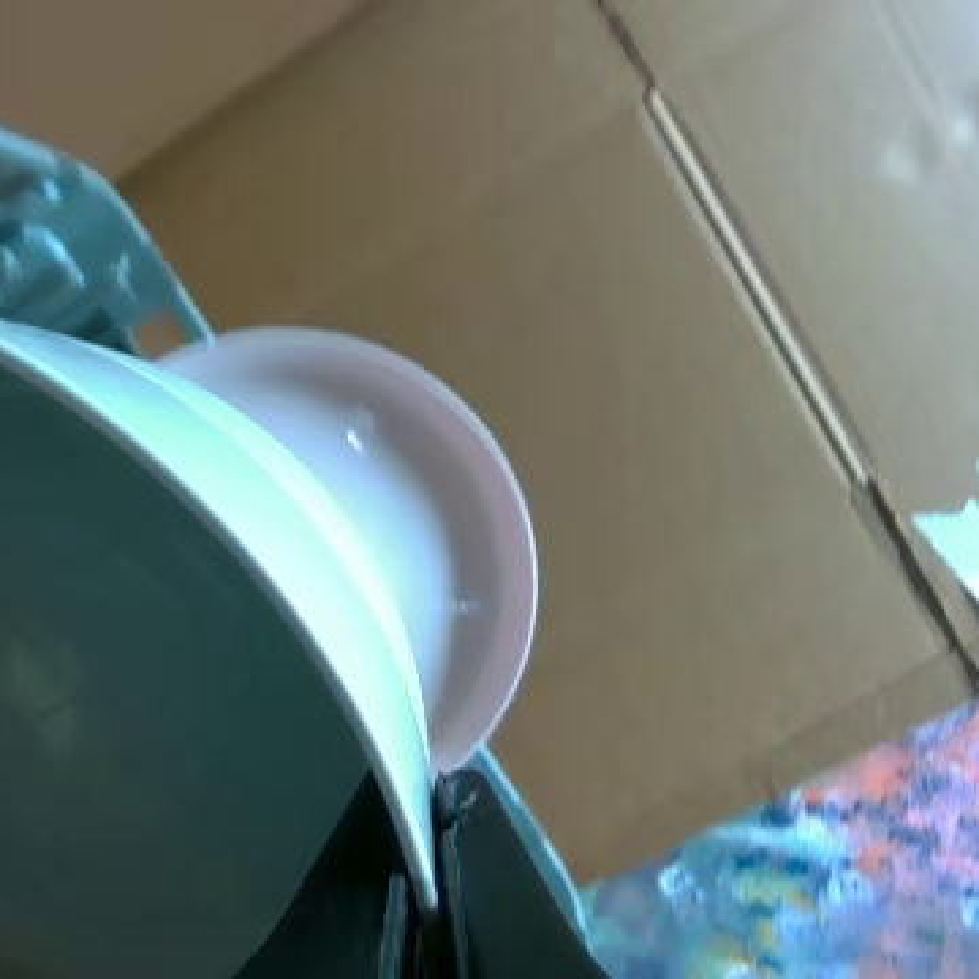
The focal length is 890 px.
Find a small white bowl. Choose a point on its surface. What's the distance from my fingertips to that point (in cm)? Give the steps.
Where the fingertips would meet: at (417, 805), depth ≈ 9.5 cm
Small white bowl: at (373, 422), depth ≈ 33.5 cm
Forward = object depth − fingertip depth = 33.5 − 9.5 = 24.0 cm
Right of the fingertips ≈ -1.9 cm
Down from the fingertips ≈ -6.0 cm
Total distance = √(forward² + right² + down²) = √(24.0² + (-1.9)² + (-6.0)²) = 24.8 cm
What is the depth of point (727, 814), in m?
0.810
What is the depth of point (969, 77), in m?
0.713
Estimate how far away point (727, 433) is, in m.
0.761
